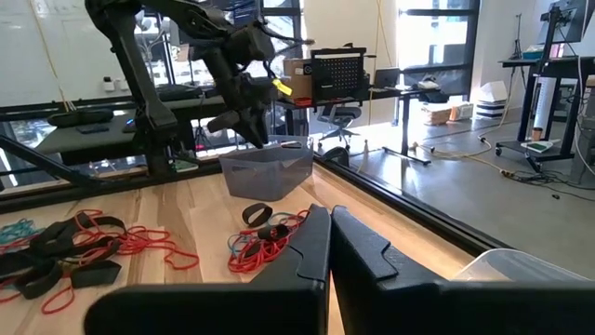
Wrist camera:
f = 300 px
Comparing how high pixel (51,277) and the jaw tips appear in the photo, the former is lower.
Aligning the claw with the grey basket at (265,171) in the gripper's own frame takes 8.1 cm left and 14.2 cm down.
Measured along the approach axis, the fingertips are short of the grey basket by 41.8 cm.
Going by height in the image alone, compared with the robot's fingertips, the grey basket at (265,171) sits higher.
